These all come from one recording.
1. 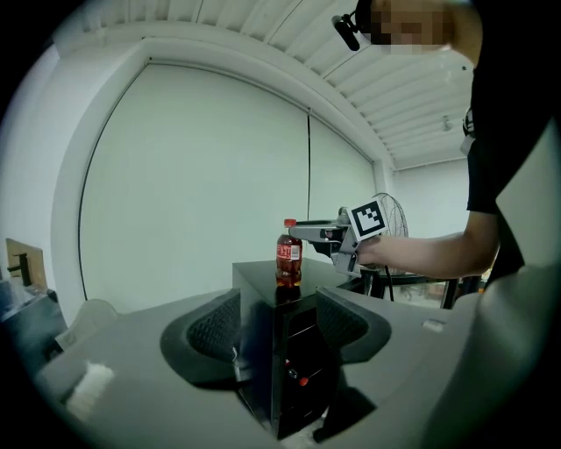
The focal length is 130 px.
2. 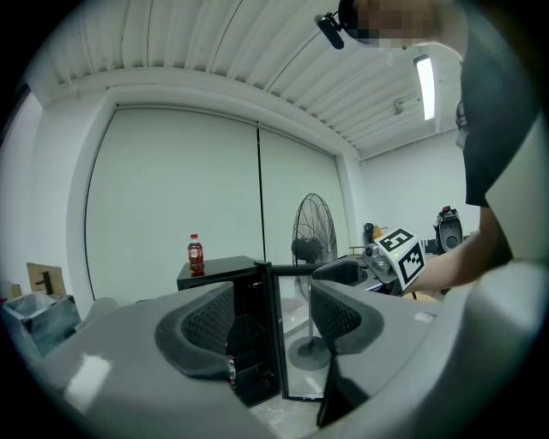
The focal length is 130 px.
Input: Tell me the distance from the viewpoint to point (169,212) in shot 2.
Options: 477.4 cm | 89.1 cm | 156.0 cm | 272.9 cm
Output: 89.1 cm
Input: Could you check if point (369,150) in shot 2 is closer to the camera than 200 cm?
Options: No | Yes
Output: No
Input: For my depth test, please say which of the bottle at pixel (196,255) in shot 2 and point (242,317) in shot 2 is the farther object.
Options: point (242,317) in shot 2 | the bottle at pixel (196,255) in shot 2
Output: point (242,317) in shot 2
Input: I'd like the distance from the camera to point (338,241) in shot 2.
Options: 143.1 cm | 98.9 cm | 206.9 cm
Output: 206.9 cm
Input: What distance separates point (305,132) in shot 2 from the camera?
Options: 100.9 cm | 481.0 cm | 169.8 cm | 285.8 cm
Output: 169.8 cm
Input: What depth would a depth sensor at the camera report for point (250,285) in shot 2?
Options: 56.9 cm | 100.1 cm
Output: 56.9 cm
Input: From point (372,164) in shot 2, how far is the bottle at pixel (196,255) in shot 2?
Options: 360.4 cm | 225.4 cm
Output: 360.4 cm
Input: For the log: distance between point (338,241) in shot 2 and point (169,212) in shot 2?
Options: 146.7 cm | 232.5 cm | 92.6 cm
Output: 232.5 cm
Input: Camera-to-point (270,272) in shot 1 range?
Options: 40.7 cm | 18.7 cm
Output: 40.7 cm
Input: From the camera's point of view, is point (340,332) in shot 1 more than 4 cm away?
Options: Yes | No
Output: Yes
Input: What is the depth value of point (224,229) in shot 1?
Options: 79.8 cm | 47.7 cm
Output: 79.8 cm
